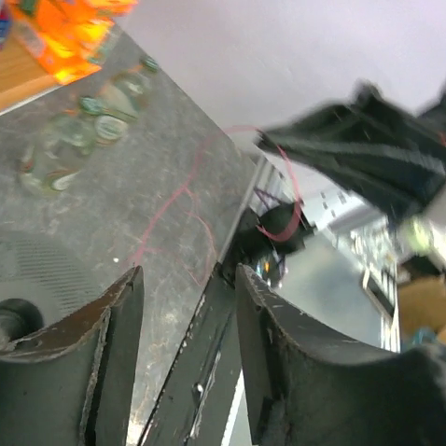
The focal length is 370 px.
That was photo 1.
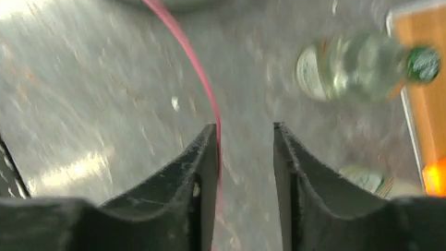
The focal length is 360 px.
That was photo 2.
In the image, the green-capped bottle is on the right.
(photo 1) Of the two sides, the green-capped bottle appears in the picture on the left.
